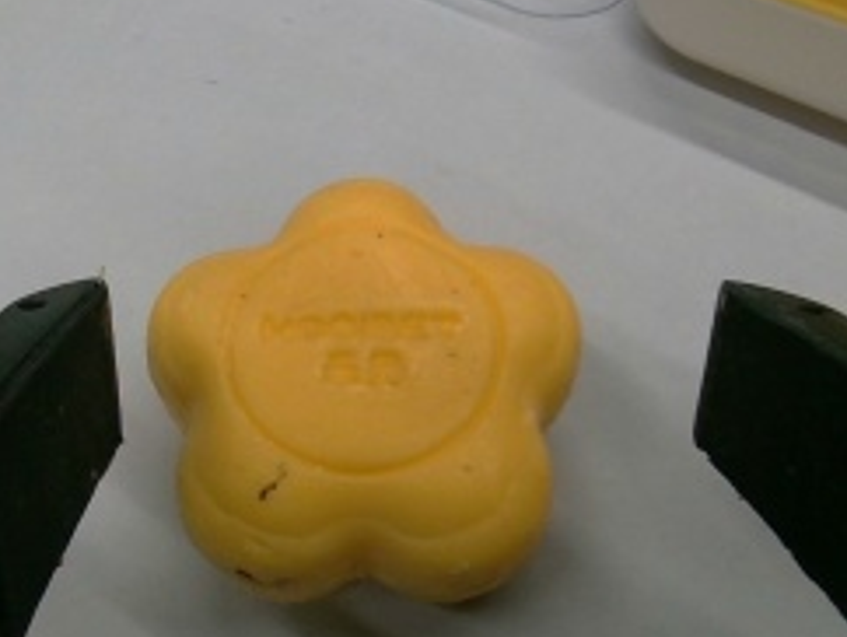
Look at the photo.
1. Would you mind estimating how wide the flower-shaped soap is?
5.8 centimeters
